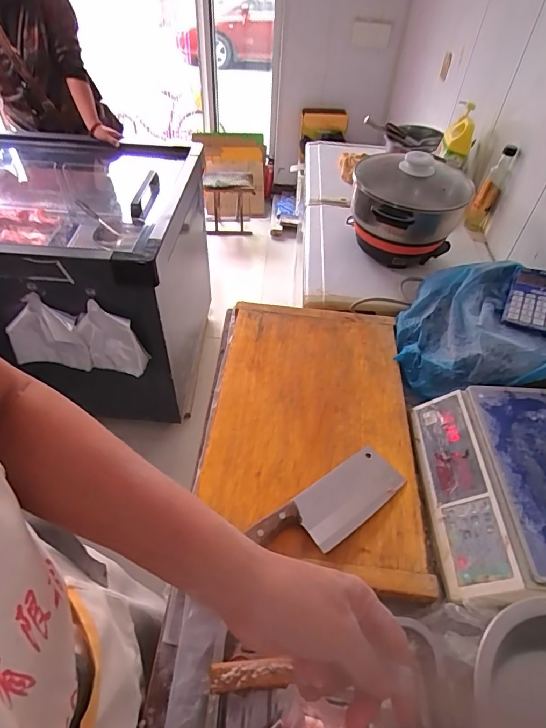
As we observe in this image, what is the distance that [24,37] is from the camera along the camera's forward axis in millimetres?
1384

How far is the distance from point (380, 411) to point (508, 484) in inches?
9.49

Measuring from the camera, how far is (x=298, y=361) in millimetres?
863

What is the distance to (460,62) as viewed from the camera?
1579 mm

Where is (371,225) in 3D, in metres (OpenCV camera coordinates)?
(0.245, -0.343, 1.038)

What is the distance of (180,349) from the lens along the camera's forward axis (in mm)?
1706

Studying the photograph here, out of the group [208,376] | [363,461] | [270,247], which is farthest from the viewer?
[270,247]

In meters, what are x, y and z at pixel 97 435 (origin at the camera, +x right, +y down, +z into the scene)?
(-0.148, 0.060, 0.351)

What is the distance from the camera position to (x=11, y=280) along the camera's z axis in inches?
45.57

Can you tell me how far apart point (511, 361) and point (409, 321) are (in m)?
0.213

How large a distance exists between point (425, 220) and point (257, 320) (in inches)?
17.89

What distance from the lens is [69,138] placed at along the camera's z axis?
5.305ft

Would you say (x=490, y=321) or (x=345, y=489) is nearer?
(x=345, y=489)

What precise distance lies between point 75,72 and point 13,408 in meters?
1.629

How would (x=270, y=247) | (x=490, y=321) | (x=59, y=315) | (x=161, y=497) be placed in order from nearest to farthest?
(x=161, y=497), (x=490, y=321), (x=59, y=315), (x=270, y=247)

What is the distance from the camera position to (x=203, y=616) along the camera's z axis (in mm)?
558

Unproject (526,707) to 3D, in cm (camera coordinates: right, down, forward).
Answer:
(13.9, 18.9, 23.0)

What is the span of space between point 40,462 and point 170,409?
140.2 centimetres

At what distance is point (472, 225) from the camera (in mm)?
1309

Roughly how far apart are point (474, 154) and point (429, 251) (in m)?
0.545

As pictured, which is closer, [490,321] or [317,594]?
[317,594]

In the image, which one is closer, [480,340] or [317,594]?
[317,594]

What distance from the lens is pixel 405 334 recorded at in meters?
0.905
